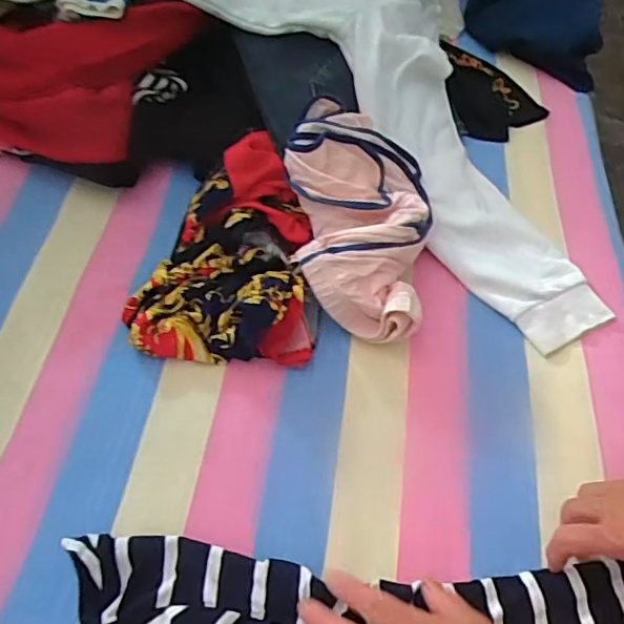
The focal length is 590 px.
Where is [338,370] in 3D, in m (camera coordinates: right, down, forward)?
(0.025, 0.054, 0.543)

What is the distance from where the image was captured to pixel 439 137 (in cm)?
66.6

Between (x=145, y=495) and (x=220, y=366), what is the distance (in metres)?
0.129

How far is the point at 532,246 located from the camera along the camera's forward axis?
24.42 inches

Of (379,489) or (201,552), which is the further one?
(379,489)

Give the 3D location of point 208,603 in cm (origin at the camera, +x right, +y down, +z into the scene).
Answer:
(-7.3, 20.5, 41.4)

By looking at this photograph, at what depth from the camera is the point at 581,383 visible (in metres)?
0.543

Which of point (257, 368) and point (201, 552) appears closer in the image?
point (201, 552)

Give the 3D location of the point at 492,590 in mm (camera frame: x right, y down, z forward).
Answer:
(132, 204, 431)

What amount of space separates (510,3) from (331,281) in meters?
0.581

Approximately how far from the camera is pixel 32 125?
0.611 m

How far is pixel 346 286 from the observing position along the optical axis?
52.5cm

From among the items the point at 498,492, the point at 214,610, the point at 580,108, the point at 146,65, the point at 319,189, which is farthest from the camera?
the point at 580,108

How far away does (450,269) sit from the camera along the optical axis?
1.935 ft

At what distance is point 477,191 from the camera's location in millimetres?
650

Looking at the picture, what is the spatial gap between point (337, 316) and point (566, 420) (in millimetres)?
223

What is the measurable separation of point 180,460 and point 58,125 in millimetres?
366

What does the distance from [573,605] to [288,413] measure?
0.858 feet

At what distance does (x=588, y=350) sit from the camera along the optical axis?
0.568 metres

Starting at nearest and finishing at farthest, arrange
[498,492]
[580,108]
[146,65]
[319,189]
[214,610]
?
1. [214,610]
2. [498,492]
3. [319,189]
4. [146,65]
5. [580,108]

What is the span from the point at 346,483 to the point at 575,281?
0.306 metres

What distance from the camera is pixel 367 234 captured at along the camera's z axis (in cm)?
53.3

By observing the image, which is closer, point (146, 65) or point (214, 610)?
point (214, 610)
